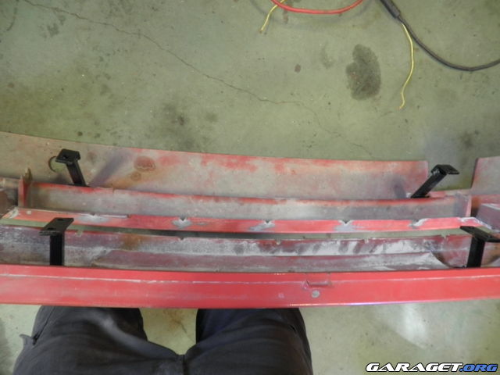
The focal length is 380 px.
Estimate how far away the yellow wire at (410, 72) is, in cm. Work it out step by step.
Opposite edges: (403, 23), (401, 108)
Actual span ~ 27.6 cm
Span in the image = sqrt((403 - 401)**2 + (108 - 23)**2) = 85 px
Depth = focal length * actual span / span in the image = 380 * 27.6 / 85 = 123.4 cm
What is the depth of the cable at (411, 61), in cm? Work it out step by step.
Opposite edges: (403, 23), (401, 109)
Actual span ~ 27.8 cm
Span in the image = sqrt((403 - 401)**2 + (109 - 23)**2) = 86 px
Depth = focal length * actual span / span in the image = 380 * 27.8 / 86 = 122.8 cm
